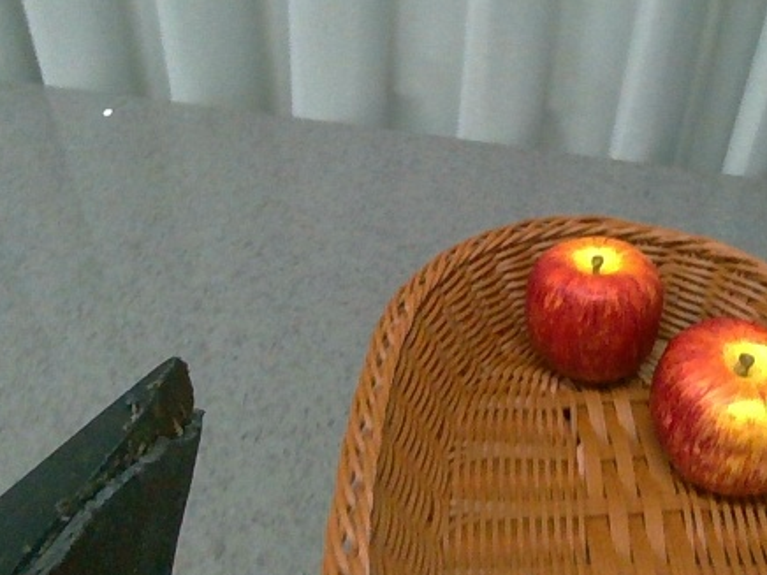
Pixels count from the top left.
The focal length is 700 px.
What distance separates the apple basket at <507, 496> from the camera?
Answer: I'd estimate 31.5 cm.
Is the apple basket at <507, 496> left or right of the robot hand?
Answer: Right, as far as I can tell.
